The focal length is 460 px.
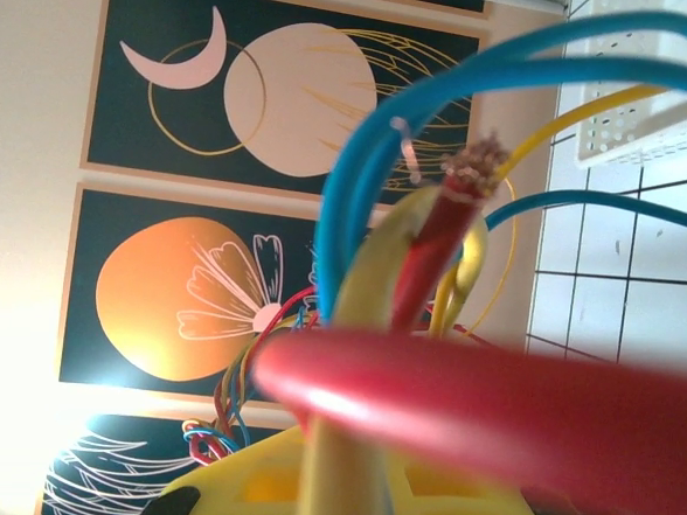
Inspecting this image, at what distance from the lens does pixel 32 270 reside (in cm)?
71.5

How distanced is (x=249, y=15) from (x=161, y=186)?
0.31m

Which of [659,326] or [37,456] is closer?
[659,326]

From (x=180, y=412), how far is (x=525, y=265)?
2.000 feet

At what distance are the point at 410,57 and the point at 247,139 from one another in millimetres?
309

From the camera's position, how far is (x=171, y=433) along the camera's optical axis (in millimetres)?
734

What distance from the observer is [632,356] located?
489 mm

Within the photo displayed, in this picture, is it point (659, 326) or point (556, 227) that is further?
point (556, 227)

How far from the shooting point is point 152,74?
73.9 cm

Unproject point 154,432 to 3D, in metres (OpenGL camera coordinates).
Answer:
(-0.302, -0.280, -0.730)

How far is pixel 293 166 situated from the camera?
2.502ft

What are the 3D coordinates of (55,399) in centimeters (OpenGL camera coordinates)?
(-45.0, -22.3, -71.4)

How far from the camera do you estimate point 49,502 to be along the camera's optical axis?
70.9 cm

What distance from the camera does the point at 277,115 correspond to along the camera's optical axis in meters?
0.76

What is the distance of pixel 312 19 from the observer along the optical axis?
76.7cm

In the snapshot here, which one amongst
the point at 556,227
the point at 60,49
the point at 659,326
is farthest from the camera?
the point at 60,49

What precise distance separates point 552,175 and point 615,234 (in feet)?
0.61

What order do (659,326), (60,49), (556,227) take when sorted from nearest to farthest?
(659,326)
(556,227)
(60,49)

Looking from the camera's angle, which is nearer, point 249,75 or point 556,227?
point 556,227

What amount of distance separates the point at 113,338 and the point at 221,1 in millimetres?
566

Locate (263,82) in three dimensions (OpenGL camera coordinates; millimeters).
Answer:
(-131, 286, -759)

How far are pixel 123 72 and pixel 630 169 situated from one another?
0.74 meters

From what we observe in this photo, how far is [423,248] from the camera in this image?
8.6 centimetres
